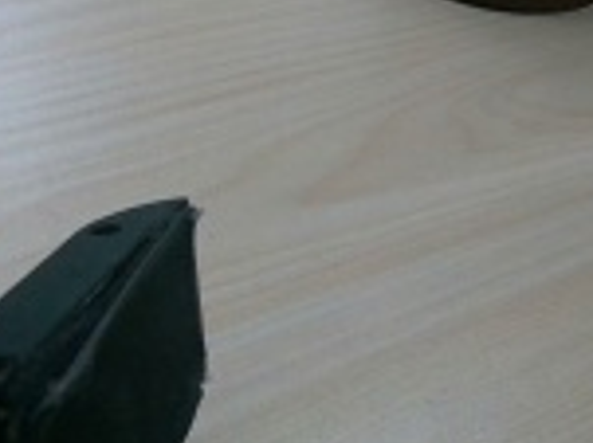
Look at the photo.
distance from camera to the surface at (72, 5)? Use centimetres. Number only.

29.3

Tell me how far into the scene the surface at (512, 147) sits, measured from the camera. Use centimetres. Number only.

25.5

Need to know the nearer one: the surface at (375, 49) or the surface at (430, 343).

surface at (430, 343)

